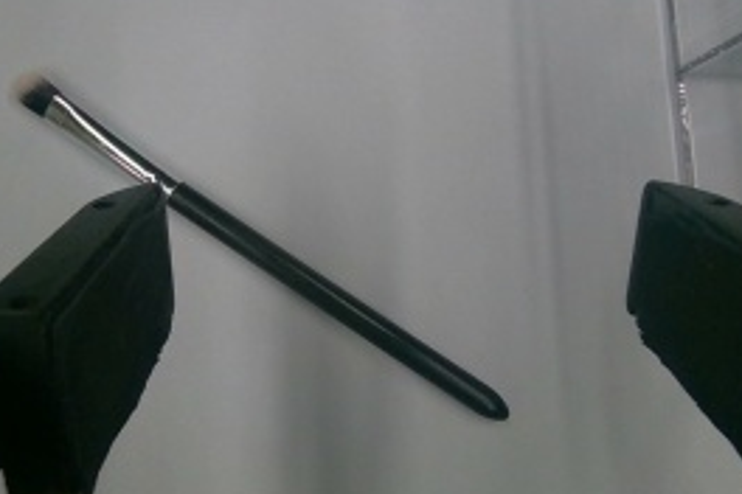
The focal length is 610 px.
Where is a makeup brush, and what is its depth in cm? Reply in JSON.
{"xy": [271, 254], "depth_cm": 15.9}
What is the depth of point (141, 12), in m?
0.17
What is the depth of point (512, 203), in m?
0.17
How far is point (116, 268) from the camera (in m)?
0.08
